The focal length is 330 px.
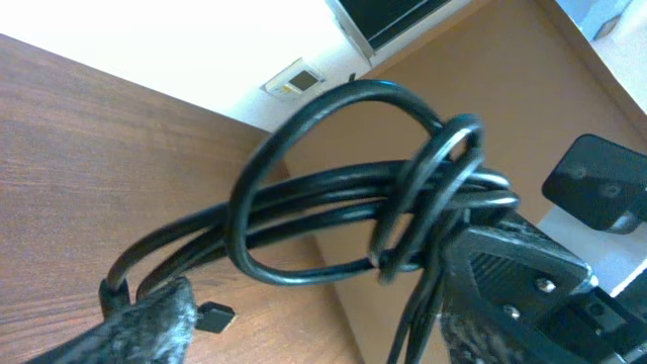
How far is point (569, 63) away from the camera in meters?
0.769

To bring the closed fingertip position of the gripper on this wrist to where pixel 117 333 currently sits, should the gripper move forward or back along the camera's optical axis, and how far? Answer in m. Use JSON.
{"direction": "back", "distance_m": 0.032}

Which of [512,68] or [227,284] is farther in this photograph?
[512,68]

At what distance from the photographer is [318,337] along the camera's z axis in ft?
2.489

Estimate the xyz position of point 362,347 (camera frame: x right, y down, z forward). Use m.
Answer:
(0.104, 0.448, 0.889)

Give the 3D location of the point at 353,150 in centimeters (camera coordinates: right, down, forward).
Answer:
(8.5, -9.5, 96.4)

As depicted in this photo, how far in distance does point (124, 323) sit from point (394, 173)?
0.248 feet

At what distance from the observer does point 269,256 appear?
746 mm

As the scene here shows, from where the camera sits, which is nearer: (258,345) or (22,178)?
(22,178)

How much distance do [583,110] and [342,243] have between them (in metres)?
0.673

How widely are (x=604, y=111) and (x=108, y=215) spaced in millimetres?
1001

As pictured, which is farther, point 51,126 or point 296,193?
point 51,126

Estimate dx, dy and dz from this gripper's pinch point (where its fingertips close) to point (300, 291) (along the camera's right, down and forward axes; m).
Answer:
(-0.055, 0.227, 0.688)

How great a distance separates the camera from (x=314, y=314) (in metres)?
0.788

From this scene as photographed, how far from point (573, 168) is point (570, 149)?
0.012 m

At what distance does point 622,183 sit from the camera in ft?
0.547

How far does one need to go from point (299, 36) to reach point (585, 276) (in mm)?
686

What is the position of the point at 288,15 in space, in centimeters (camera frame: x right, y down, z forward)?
(-7.0, -32.9, 64.3)

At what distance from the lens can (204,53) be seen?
0.642 metres

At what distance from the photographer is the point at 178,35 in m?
0.582

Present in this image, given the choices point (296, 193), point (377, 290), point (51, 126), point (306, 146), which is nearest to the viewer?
point (296, 193)

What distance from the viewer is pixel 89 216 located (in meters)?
0.445

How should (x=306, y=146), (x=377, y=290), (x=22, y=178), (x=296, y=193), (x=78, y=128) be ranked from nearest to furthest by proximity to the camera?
(x=296, y=193), (x=22, y=178), (x=78, y=128), (x=377, y=290), (x=306, y=146)

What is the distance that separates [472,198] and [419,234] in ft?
0.075

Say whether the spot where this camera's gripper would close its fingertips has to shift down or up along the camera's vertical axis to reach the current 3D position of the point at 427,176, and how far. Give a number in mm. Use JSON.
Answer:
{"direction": "up", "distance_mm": 36}

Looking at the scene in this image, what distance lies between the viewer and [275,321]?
662 mm

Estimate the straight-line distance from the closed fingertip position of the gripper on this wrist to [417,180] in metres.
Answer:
0.044
